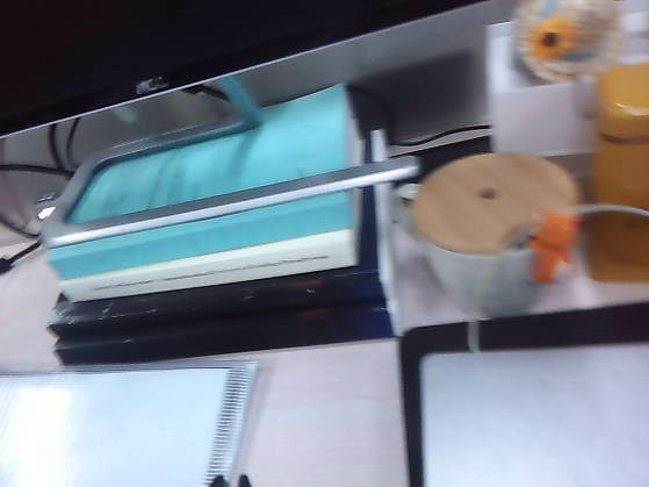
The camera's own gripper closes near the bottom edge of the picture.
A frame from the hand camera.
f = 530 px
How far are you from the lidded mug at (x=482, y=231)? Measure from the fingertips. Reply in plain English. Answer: The distance separating the lidded mug at (x=482, y=231) from the fingertips is 279 mm.
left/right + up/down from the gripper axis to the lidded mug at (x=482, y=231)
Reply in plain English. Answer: Aligning the claw with the lidded mug at (x=482, y=231) in the gripper's own frame takes 128 mm right and 68 mm down.
